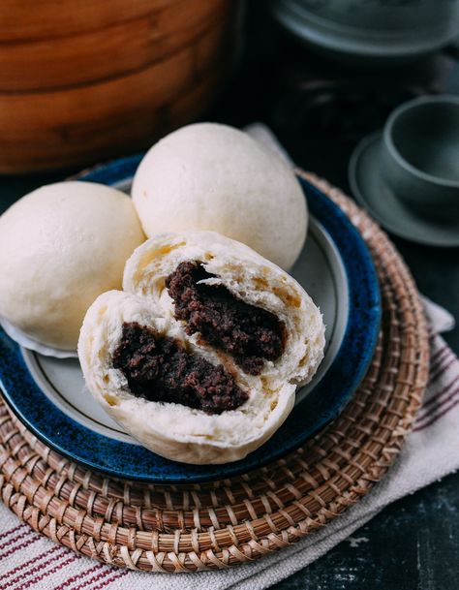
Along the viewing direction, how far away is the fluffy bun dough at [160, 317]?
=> About 404 mm
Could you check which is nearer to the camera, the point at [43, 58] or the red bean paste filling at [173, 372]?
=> The red bean paste filling at [173, 372]
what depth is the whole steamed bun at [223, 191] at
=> About 425 mm
